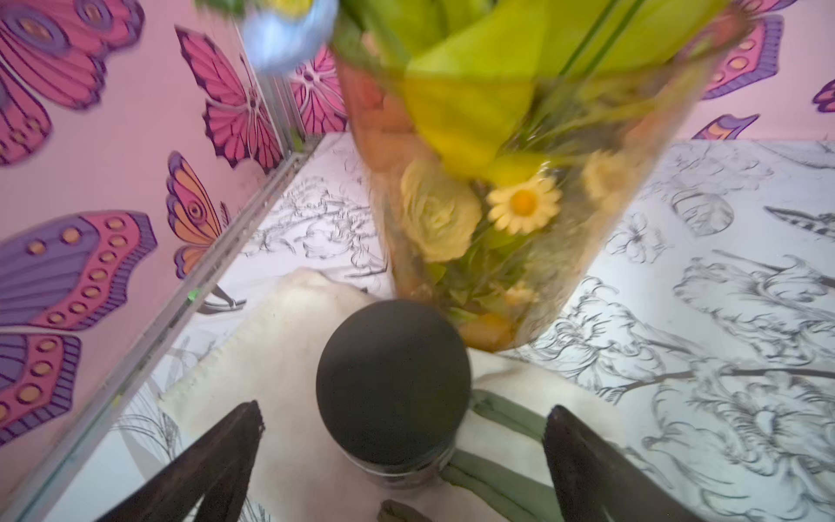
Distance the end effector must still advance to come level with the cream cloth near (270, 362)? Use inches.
Roughly 3.6 inches.
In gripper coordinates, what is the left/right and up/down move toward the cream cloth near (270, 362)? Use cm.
It's 9.4 centimetres to the left and 6.8 centimetres down.
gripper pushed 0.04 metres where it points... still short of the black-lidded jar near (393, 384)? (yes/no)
no
